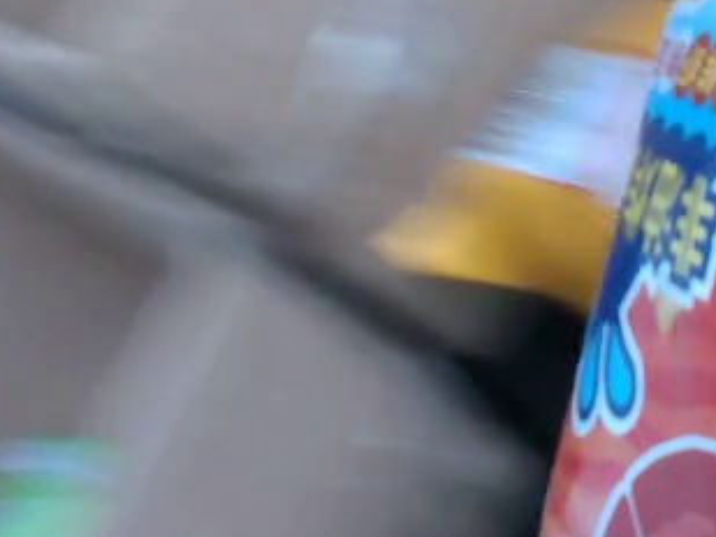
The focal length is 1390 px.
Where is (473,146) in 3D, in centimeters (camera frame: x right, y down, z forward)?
(3.2, -3.4, 38.5)

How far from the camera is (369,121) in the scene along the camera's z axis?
13.66 inches

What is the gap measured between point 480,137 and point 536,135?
18 millimetres

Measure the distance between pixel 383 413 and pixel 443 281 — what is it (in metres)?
0.045

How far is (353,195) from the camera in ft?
1.142

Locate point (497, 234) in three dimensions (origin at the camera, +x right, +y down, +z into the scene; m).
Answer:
(0.039, -0.009, 0.388)

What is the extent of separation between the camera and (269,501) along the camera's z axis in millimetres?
332

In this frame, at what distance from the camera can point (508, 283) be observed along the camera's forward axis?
39.0 centimetres

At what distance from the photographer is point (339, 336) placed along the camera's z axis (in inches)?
13.41

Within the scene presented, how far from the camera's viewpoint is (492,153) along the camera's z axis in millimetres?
388

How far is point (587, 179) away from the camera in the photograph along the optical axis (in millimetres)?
383

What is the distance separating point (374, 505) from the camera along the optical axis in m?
0.354

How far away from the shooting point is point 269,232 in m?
0.338

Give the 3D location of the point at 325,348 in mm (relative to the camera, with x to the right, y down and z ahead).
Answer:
(-8, 19, 337)

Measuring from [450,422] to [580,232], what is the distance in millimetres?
64
